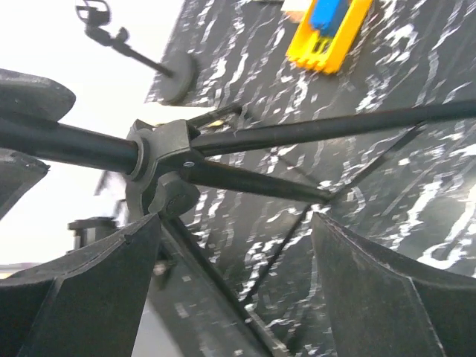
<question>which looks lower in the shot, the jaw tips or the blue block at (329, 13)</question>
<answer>the jaw tips</answer>
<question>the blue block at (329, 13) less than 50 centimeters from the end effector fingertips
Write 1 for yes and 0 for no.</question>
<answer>1</answer>
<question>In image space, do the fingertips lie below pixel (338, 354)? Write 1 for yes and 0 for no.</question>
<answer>0</answer>
